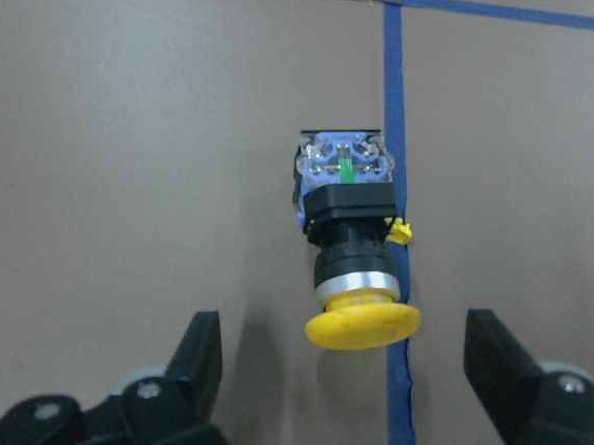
How far are pixel 48,316 and pixel 69,337 from each other (meters)? Number only.
0.01
Which is more close to camera, pixel 215,329 or pixel 241,252?
pixel 215,329
how far away is pixel 48,316 from the camera in this shot
Measure in meters. Number only.
0.18
how far apart pixel 241,252 and pixel 490,213
Measure in meters. Number only.
0.11
Find which of pixel 490,213 and pixel 69,337 lies farther from the camera.
pixel 490,213
What's the camera's distance to pixel 584,351 (meters)? Number only.
0.19
